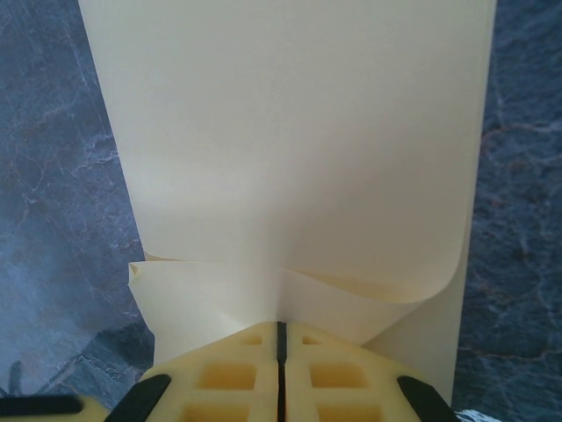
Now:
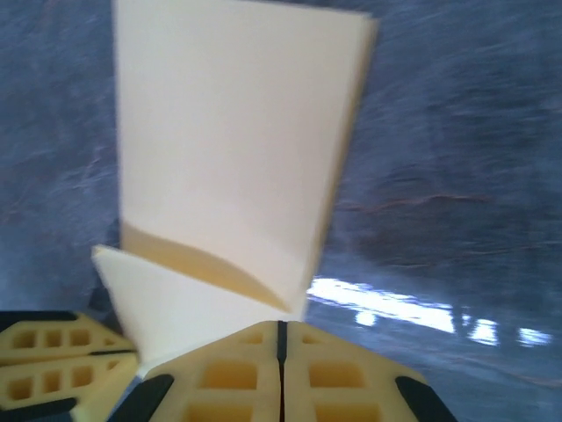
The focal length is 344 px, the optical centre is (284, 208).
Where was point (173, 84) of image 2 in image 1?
out of view
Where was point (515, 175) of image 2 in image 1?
out of view
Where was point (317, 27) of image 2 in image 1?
out of view
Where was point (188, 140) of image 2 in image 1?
[318, 40]
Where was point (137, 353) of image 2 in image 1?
hidden
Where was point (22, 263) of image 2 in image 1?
[52, 267]
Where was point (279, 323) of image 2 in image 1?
on the gripper
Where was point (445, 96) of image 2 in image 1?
out of view
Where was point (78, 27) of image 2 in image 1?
out of view
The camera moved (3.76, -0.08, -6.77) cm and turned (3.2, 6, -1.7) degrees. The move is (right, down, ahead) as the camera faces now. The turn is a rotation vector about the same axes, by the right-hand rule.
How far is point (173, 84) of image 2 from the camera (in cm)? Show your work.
Match in image 1: out of view, so can't triangulate
Depth: about 12.9 cm
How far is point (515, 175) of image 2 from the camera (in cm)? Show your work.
Match in image 1: out of view, so can't triangulate
Depth: about 8.7 cm
